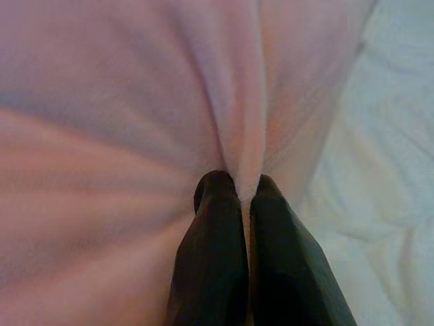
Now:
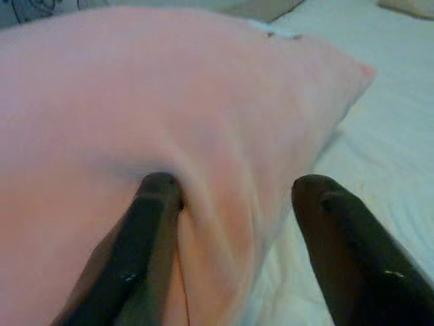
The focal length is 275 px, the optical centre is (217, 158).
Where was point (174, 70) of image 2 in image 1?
out of view
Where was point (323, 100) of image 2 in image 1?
out of view
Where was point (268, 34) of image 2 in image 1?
out of view
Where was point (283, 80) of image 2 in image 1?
out of view
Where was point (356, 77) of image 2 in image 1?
out of view
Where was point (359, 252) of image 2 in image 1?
on the gripper
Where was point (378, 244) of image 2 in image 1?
on the gripper
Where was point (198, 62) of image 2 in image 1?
out of view
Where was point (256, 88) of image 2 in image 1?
out of view
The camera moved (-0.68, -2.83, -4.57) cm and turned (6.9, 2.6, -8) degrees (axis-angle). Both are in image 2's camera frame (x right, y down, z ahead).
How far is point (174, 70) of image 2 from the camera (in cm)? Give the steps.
Same point in image 1: out of view, so can't triangulate
Depth by eye ~ 14.1 cm
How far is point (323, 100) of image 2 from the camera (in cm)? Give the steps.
Same point in image 1: out of view, so can't triangulate
Depth by eye ~ 22.5 cm
